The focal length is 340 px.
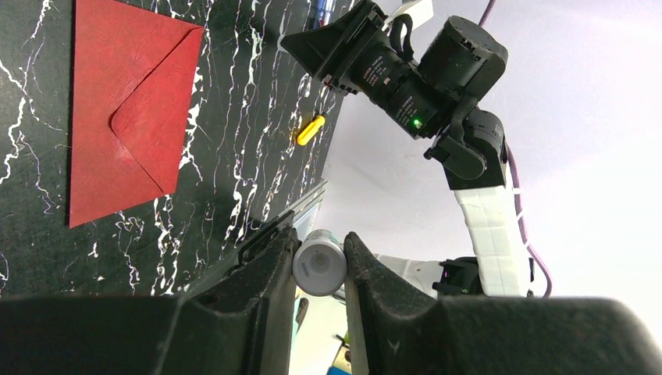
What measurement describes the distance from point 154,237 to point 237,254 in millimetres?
232

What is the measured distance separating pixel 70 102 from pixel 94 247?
12.8 centimetres

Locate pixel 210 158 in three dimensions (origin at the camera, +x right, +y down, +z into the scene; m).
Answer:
(-0.132, -0.038, 0.390)

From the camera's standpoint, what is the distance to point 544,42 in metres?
0.623

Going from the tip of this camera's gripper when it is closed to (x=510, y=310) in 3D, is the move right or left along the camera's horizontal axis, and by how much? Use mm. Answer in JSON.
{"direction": "right", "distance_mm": 21}

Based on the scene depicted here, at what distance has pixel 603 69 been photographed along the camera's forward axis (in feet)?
1.969

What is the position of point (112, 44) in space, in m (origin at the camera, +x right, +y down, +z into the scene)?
(-0.146, -0.100, 0.229)

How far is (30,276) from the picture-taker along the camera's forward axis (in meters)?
0.242

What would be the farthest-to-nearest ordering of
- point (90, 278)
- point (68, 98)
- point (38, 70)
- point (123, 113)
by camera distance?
point (90, 278)
point (123, 113)
point (68, 98)
point (38, 70)

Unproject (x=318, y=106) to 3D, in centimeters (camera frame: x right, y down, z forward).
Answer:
(-1.2, -16.3, 65.4)

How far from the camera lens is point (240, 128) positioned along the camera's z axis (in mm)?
424

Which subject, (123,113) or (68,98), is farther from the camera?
(123,113)

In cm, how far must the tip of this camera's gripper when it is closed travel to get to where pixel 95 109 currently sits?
19.6

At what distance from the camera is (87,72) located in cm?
22.1

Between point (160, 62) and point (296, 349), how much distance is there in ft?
9.478

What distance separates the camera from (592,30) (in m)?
0.592

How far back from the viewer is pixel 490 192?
1.215 feet

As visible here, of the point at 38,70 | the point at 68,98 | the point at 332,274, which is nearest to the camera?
the point at 332,274

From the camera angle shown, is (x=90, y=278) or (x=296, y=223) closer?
(x=90, y=278)

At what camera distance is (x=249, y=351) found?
58mm

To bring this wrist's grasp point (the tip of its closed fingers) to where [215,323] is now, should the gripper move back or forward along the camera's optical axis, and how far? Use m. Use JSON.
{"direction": "back", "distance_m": 0.105}

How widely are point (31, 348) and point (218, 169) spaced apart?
401mm

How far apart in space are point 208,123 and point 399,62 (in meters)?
0.215

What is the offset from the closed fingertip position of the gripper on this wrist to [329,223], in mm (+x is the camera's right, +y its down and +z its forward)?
(14, 73, 805)

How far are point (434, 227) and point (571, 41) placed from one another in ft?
1.512

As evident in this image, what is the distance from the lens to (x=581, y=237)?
2.313ft

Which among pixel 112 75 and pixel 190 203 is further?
pixel 190 203
